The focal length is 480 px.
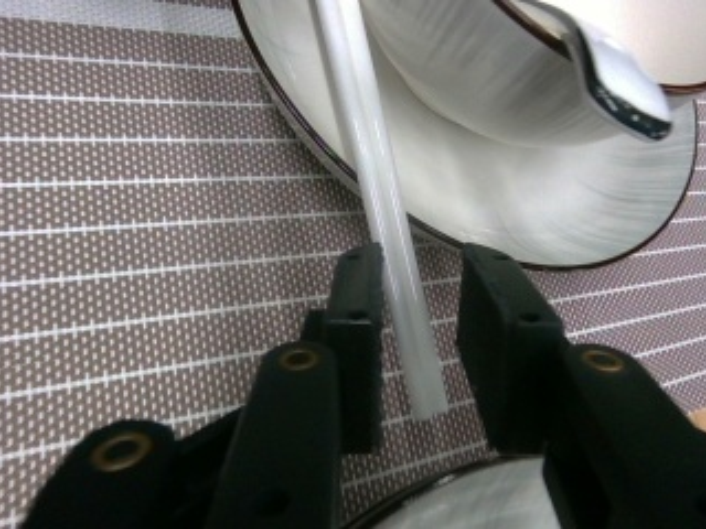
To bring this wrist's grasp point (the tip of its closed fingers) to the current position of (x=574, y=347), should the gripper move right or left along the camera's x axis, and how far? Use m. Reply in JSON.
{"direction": "right", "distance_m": 0.020}

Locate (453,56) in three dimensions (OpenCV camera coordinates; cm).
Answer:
(2.3, -4.8, 10.9)

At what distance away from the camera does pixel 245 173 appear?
0.14 m

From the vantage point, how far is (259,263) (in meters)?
0.14

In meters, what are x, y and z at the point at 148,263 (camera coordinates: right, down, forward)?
(-0.053, 0.000, 0.126)

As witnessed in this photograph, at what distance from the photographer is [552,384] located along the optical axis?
7.4 cm

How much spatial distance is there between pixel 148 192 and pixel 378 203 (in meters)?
0.07

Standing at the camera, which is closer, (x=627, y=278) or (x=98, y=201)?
(x=98, y=201)

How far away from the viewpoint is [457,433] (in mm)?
140

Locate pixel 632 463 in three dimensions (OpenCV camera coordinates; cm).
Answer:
(3.1, 2.2, 5.1)

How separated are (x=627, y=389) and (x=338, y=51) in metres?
0.10

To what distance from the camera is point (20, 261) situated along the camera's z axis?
0.383ft

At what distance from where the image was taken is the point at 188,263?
129mm

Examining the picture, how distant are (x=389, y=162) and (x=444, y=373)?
72 millimetres

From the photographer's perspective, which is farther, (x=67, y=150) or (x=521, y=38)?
(x=67, y=150)

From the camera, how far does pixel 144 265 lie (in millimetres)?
125

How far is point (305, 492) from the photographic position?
50mm

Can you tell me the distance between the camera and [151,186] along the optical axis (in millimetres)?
132

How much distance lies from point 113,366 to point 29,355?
0.02 metres

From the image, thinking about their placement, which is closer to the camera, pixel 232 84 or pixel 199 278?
pixel 199 278

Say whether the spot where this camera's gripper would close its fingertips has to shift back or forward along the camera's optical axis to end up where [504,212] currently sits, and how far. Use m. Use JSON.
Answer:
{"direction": "forward", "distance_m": 0.047}

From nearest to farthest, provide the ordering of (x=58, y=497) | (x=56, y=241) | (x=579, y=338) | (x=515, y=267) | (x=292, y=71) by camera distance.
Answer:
(x=58, y=497) → (x=515, y=267) → (x=56, y=241) → (x=292, y=71) → (x=579, y=338)

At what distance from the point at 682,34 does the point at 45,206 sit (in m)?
0.18

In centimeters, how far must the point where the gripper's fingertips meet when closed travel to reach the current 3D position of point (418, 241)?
4.7

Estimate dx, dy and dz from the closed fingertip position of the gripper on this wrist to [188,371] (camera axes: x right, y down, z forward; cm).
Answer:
(-5.5, 1.9, 1.0)

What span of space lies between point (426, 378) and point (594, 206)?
115 mm

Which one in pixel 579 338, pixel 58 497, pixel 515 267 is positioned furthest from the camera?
pixel 579 338
